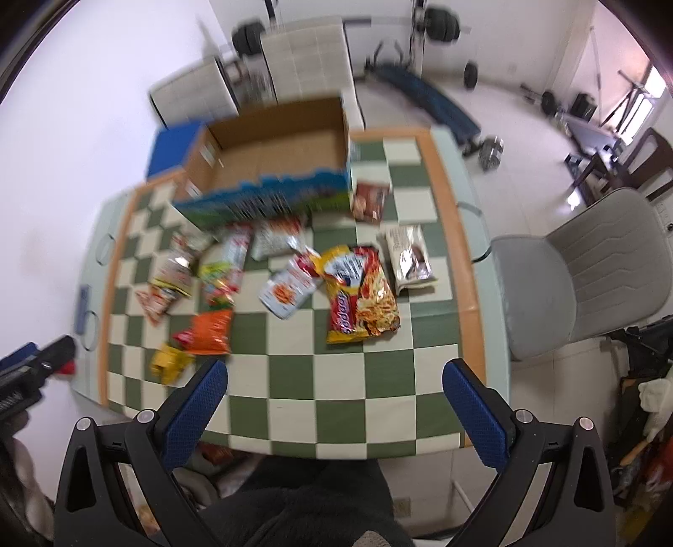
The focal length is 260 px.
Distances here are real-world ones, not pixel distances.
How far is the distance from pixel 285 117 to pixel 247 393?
1.867 feet

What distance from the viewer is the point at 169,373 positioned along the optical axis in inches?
15.19

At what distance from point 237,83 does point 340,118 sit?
1.71 metres

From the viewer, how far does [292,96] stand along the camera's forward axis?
1041 mm

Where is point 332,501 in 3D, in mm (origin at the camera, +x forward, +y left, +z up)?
(287, 3, -323)

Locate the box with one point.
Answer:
(274, 156)

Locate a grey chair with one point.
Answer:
(589,274)

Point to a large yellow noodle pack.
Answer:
(362, 295)

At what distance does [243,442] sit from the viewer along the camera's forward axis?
0.37 meters

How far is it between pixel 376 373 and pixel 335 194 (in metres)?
0.29

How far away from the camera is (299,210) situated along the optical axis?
0.45 meters

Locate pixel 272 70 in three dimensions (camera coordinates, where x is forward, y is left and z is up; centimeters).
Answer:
(89.1, 29.4, 101.7)

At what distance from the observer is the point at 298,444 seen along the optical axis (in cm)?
36.0

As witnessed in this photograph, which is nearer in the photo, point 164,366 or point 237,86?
point 164,366

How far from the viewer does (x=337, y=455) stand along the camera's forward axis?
13.68 inches

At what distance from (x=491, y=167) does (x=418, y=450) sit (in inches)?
62.19

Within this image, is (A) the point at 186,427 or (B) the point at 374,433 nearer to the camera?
(A) the point at 186,427

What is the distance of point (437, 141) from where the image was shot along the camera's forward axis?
1.630ft

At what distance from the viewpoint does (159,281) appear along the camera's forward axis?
435 millimetres

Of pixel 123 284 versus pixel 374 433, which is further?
pixel 123 284
